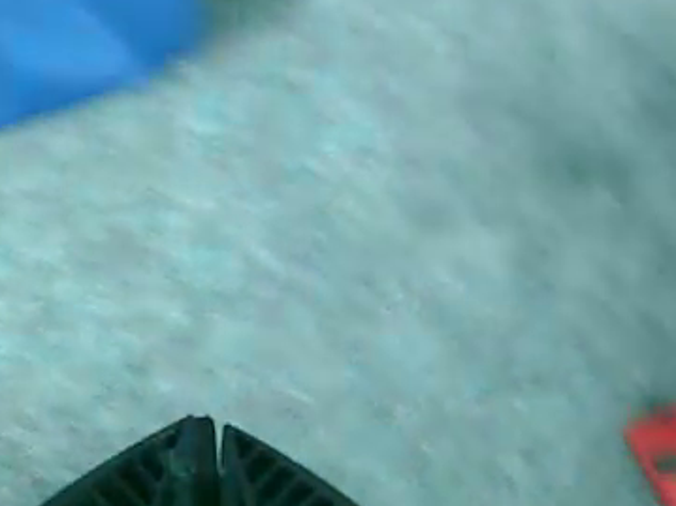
How far from the camera would you say the point at (550, 439) is in cm? Leave out the unit.
24.6
what depth is the point at (162, 29) at
Answer in cm. Leave out the unit.
19.0
Find the real distance, not the image one, between the point at (545, 275) and the point at (40, 222). Answer in cm. Leave out the unit.
13.3
The point at (307, 288): more than 30 centimeters from the lens or not? True or false?
false
If I'm looking through this camera, how far away is the point at (264, 102) in cm? Leave out the unit.
21.0
If I drew a straight line from the point at (469, 149) to the point at (264, 102), how long would it be in cm? Leave out the unit.
5.3
What distance separates the point at (40, 222) from the camera in cm? Leave out the unit.
21.4
